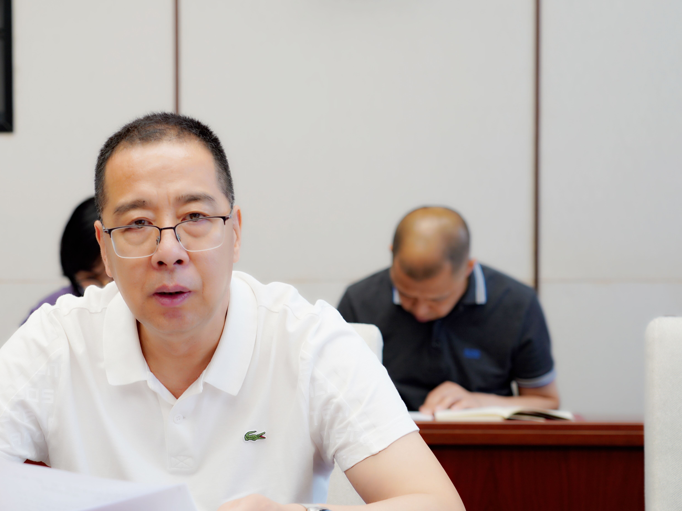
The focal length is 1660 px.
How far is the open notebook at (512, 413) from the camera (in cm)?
374.0
